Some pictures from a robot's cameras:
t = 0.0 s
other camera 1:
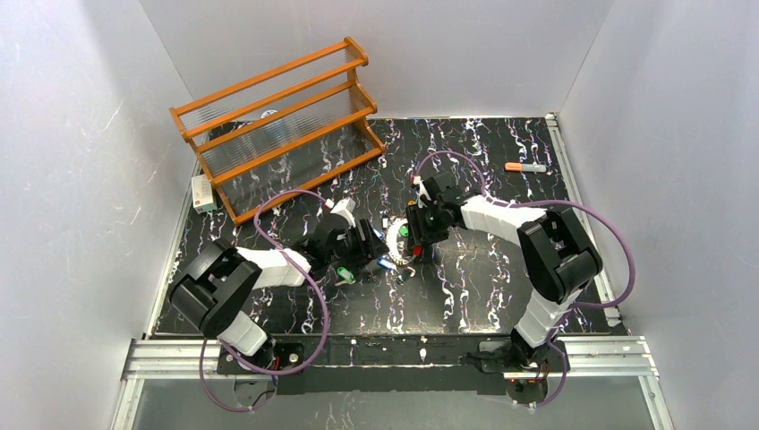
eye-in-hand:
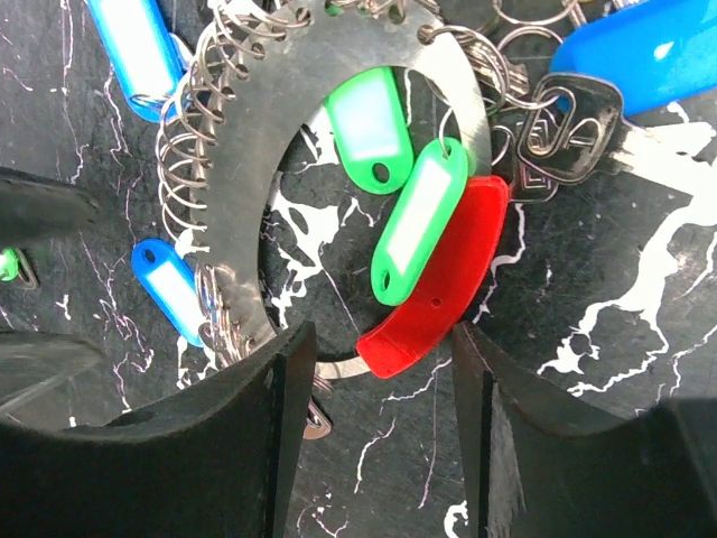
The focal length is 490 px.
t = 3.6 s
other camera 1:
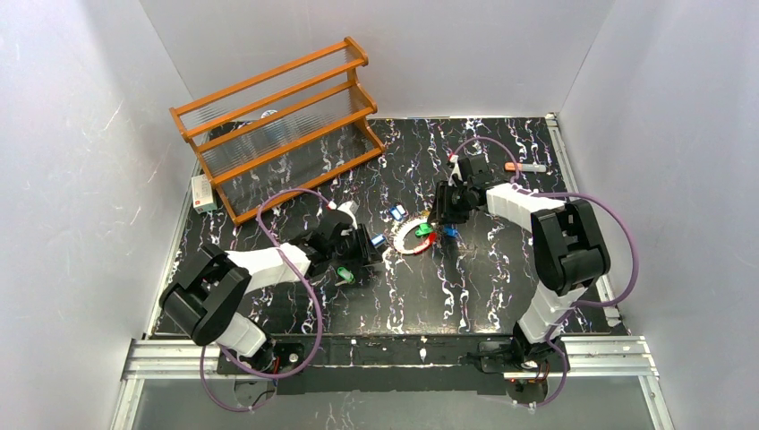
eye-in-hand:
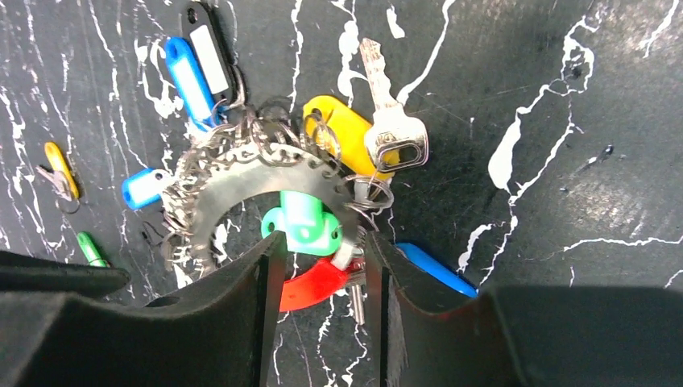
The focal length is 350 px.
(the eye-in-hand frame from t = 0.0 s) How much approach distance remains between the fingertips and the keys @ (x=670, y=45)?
1.4 cm

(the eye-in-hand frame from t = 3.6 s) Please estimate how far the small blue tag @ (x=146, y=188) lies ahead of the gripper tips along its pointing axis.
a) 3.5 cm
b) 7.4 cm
b) 7.4 cm

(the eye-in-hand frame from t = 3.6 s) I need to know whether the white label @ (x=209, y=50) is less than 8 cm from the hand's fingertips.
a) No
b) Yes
a) No

